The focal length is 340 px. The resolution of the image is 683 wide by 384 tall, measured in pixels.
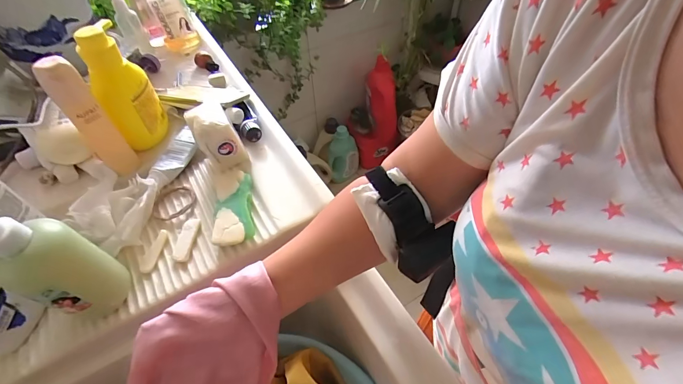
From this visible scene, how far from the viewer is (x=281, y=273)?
34.0cm

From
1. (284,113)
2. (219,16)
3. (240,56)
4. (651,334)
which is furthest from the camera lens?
(284,113)

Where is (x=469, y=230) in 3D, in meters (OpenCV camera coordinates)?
(0.096, 0.029, 0.259)

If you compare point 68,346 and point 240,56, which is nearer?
point 68,346

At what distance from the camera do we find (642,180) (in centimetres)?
17.0

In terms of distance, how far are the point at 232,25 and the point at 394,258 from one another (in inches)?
38.06

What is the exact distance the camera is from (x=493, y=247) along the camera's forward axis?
0.234m

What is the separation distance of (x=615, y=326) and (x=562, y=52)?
15.0cm

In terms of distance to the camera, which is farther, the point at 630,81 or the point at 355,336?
the point at 355,336

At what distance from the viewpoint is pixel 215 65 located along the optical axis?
678 millimetres

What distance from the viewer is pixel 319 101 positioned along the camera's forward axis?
160.3 cm

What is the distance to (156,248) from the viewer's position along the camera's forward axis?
0.439 m

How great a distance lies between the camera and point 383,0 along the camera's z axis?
4.357 ft

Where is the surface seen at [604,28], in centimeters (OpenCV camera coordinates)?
(13.4, -8.4, 17.6)

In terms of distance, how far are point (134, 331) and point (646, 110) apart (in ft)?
1.661

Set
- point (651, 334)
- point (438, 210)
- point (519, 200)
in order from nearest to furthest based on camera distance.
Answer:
point (651, 334), point (519, 200), point (438, 210)

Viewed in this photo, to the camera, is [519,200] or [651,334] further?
[519,200]

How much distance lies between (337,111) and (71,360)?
1.502 meters

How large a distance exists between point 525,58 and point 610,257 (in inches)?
4.80

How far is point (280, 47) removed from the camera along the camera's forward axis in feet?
3.910

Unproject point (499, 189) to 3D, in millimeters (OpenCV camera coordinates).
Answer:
(110, -2, 239)

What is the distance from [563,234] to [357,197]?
6.93 inches

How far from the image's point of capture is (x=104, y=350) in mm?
398
